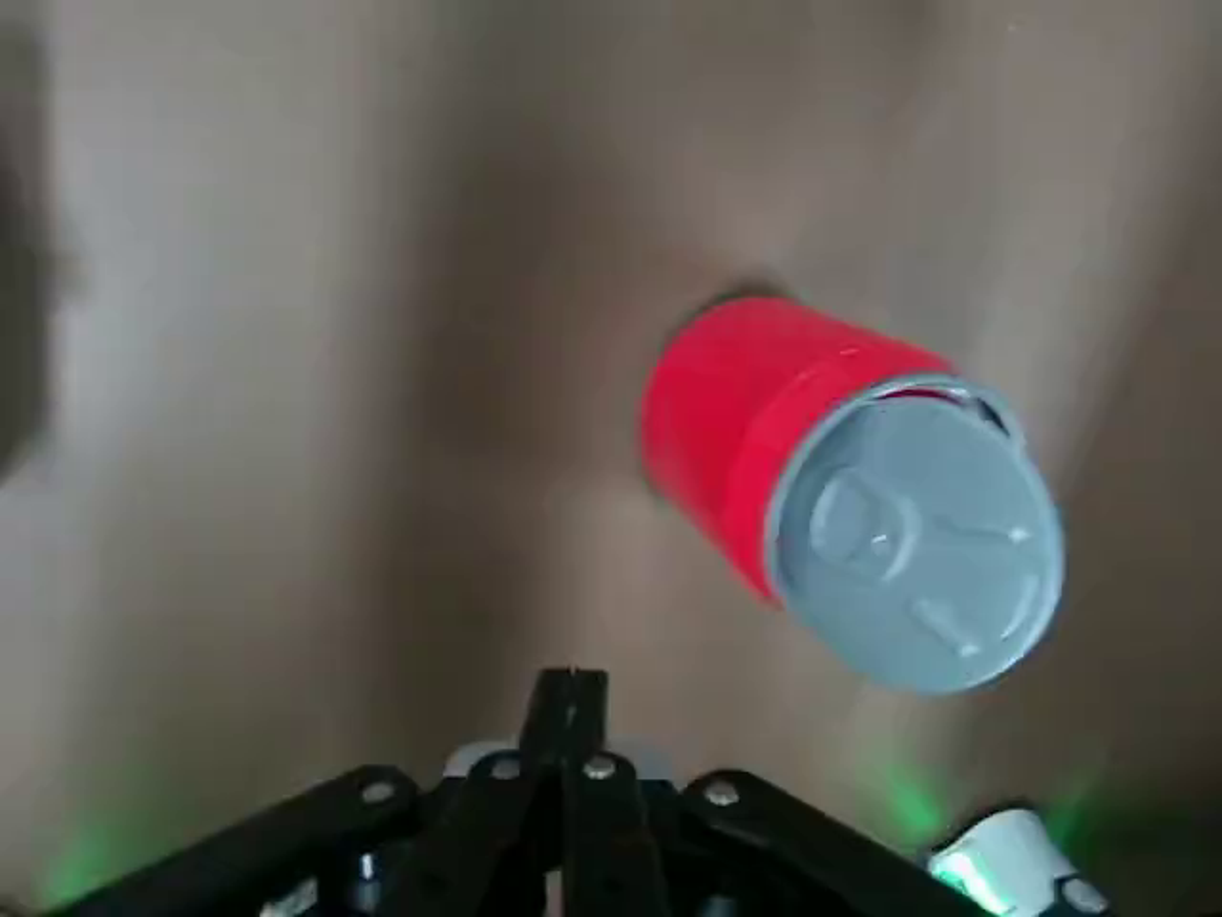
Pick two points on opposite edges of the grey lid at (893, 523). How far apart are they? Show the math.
Actual size ≈ 15.5 cm
Endpoints: (795, 456), (1045, 628)
Size in pixels = √((1045 - 795)² + (628 - 456)²) = 303 px
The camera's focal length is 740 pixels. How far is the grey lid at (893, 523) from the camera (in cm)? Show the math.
Depth = focal length · actual size / size in pixels = 740 · 15.5 / 303 = 37.9 cm
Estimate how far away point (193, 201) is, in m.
0.440
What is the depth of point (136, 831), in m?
0.581
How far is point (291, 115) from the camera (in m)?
0.438
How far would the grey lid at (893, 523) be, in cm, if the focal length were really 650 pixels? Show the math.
Depth = focal length · actual size / size in pixels = 650 · 15.5 / 303 = 33.3 cm
